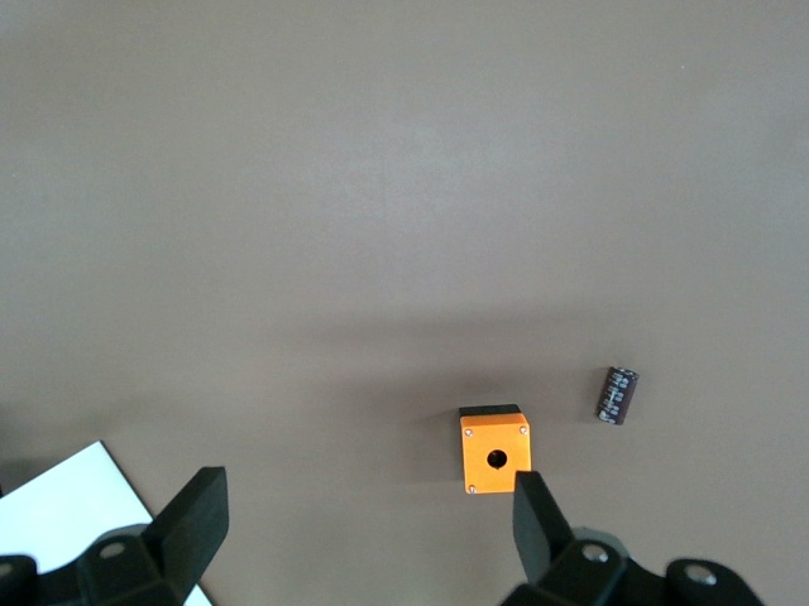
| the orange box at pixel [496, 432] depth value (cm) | 52.6 |
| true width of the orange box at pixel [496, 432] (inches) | 2.8 |
